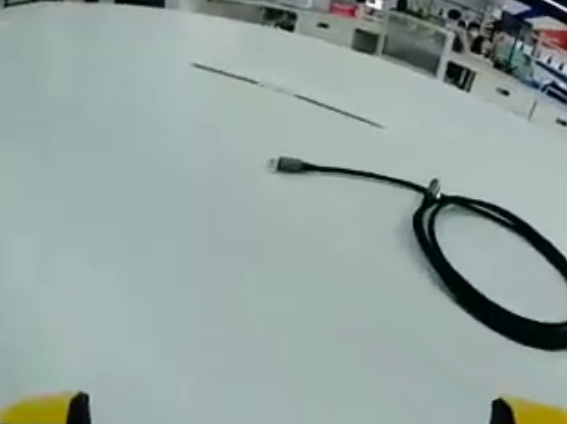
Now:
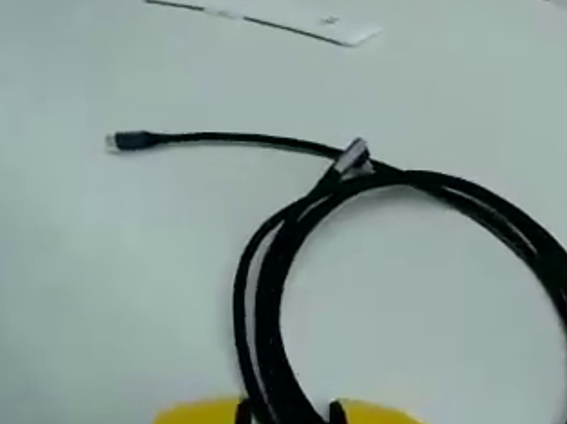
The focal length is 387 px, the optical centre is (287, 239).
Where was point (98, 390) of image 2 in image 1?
[367, 300]
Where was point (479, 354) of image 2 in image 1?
[530, 278]
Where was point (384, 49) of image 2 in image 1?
[406, 132]
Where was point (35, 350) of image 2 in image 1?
[298, 282]
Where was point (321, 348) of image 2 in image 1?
[468, 273]
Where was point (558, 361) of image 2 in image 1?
[564, 284]
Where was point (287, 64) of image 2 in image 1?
[354, 133]
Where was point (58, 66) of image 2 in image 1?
[148, 98]
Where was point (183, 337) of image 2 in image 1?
[401, 269]
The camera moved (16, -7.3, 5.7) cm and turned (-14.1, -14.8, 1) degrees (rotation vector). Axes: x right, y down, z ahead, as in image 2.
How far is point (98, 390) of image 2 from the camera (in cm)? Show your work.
In image 1: (367, 300)
Lens distortion: too large to triangulate
Depth ≈ 12.3 cm
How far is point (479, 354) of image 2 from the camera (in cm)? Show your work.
In image 1: (530, 278)
Lens distortion: too large to triangulate
Depth ≈ 13.1 cm
